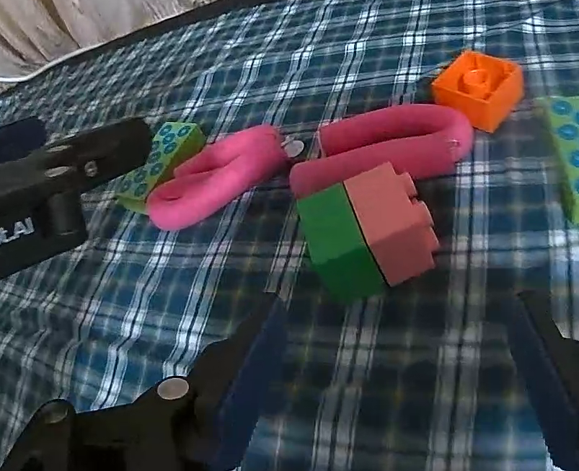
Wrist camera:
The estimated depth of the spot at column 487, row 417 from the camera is 124 mm.
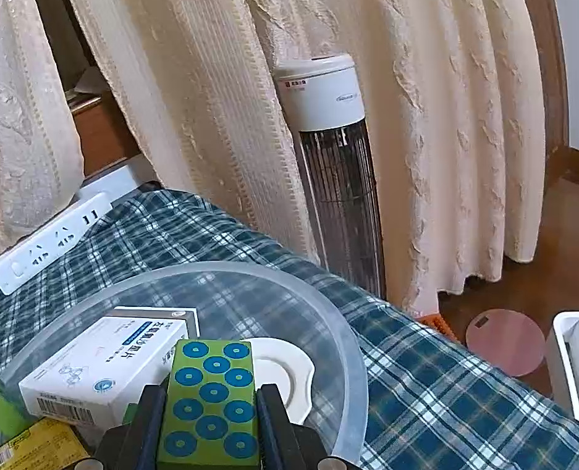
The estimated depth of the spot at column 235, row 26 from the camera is 408 mm.
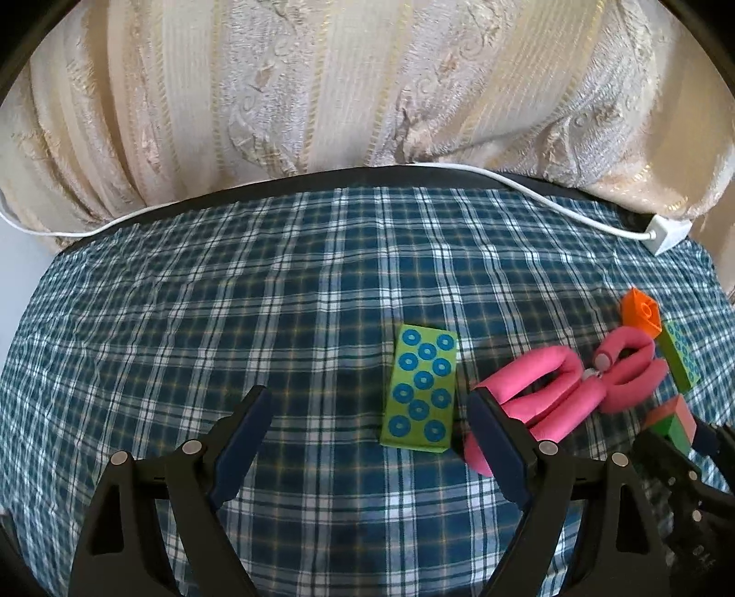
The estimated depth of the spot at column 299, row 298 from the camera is 176 mm.
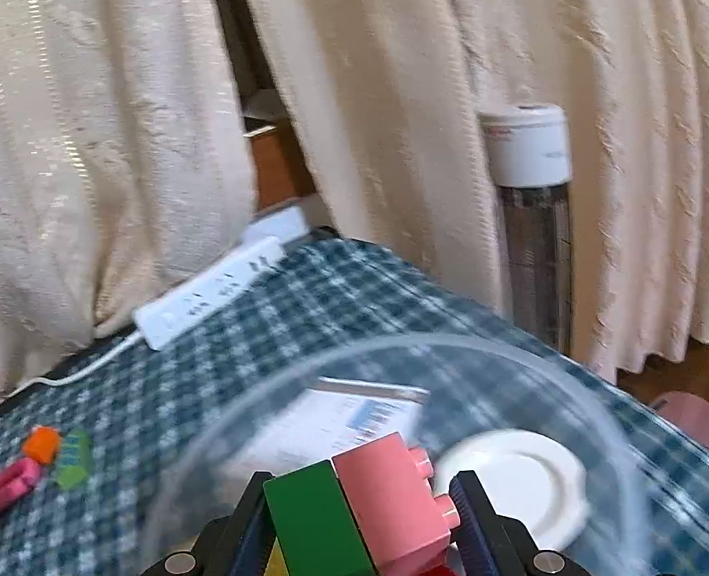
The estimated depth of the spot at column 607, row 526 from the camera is 118 mm.
